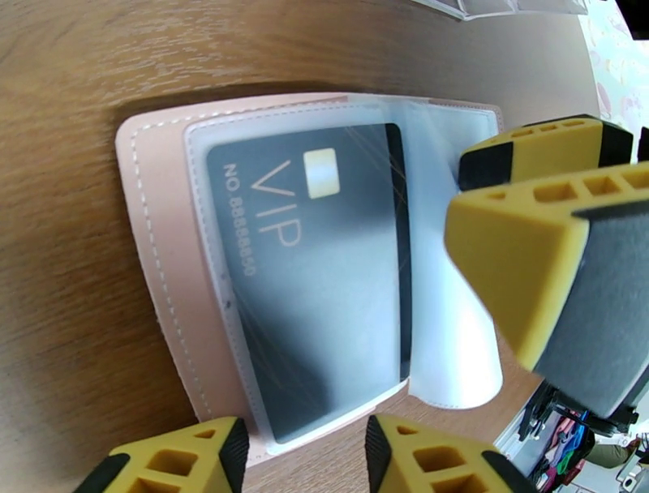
Operator question: is the pale pink card holder located at column 162, row 268 to the gripper's left in this view?
Yes
Determine whether the gripper is lined up with the black VIP credit card located at column 324, row 285 to a tolerance of 2 centimeters.
No
How much farther forward along the gripper's pointing direction is the black VIP credit card located at column 324, row 285 than the fingertips in cm?
2.1 centimeters forward.
